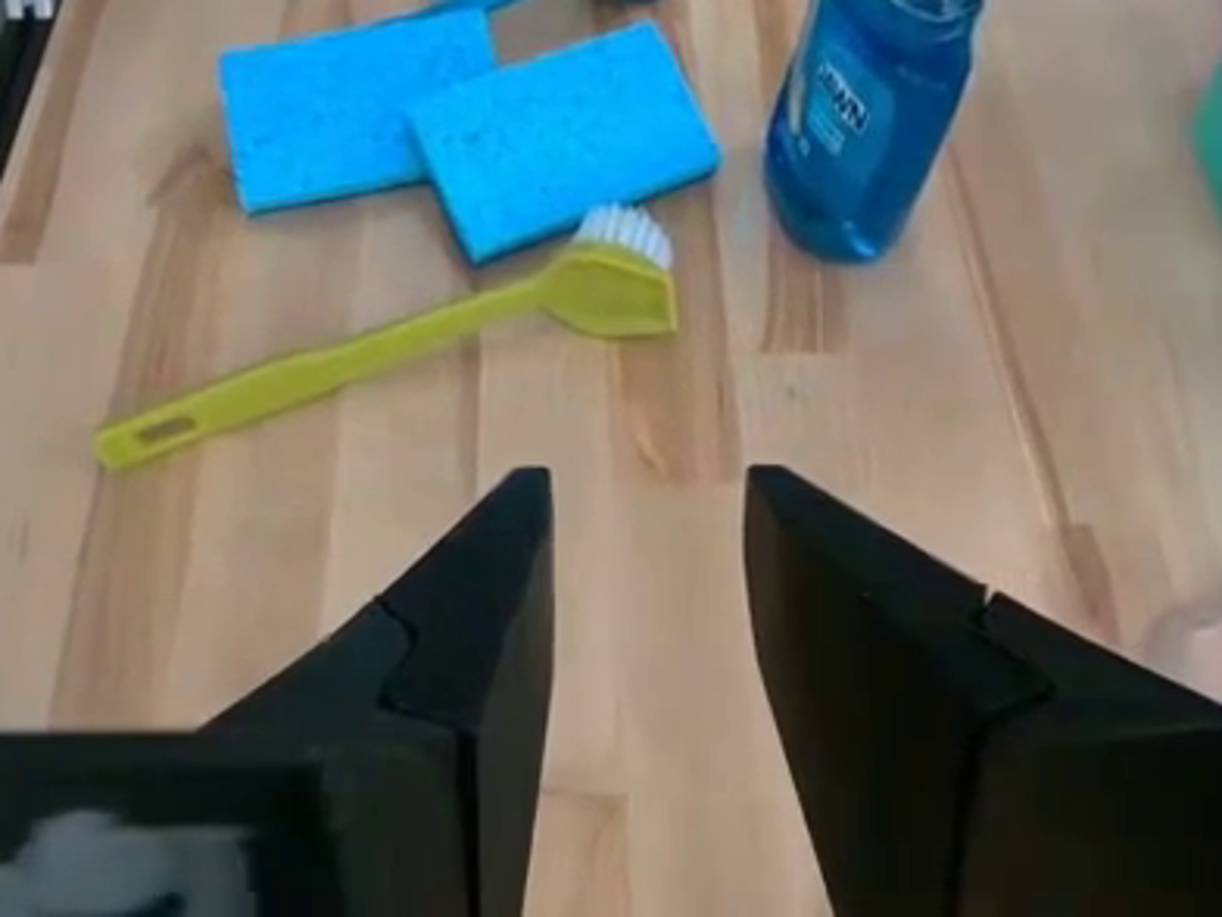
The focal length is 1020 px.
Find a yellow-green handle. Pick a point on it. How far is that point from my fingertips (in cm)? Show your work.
Where the fingertips would meet: at (673, 522), depth ≈ 10.9 cm
Yellow-green handle: at (279, 385), depth ≈ 33.1 cm
Forward = object depth - fingertip depth = 33.1 - 10.9 = 22.2 cm
Right of the fingertips ≈ -10.7 cm
Down from the fingertips ≈ -0.7 cm
Distance = √(forward² + right² + down²) = √(22.2² + (-10.7)² + (-0.7)²) = 24.7 cm
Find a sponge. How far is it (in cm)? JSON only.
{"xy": [319, 92], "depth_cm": 38.2}
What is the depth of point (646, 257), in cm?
33.3
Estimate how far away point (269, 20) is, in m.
0.437
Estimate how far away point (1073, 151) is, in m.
0.404
